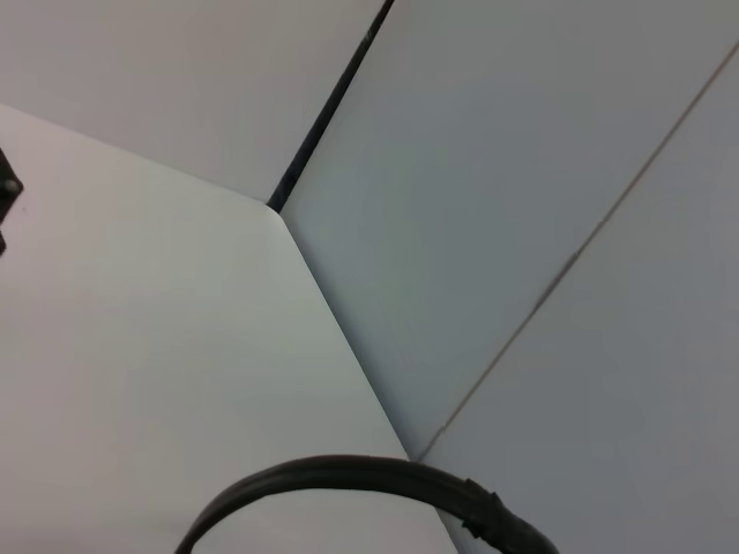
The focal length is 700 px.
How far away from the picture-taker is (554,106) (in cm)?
52.9

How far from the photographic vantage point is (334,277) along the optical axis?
0.716 meters

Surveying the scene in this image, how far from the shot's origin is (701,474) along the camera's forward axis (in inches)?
15.02

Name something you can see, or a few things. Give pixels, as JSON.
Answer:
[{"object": "handle", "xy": [346, 476]}]

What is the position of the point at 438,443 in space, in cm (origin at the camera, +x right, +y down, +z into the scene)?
(4.7, 12.8, 54.2)

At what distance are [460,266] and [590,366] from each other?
15.2cm

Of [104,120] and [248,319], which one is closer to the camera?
[248,319]

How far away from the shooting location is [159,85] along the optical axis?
697mm

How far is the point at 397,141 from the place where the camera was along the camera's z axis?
0.683 m

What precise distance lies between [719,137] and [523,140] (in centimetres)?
15.7

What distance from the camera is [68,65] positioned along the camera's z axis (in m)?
0.656

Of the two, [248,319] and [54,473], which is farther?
[248,319]

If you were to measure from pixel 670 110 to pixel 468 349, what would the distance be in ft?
0.718

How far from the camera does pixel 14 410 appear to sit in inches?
14.57

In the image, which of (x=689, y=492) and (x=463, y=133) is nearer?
(x=689, y=492)

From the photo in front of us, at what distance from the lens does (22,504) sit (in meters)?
0.328

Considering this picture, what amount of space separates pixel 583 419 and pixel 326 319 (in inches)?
11.32

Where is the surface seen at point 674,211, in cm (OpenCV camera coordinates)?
(18.2, -4.1, 43.2)
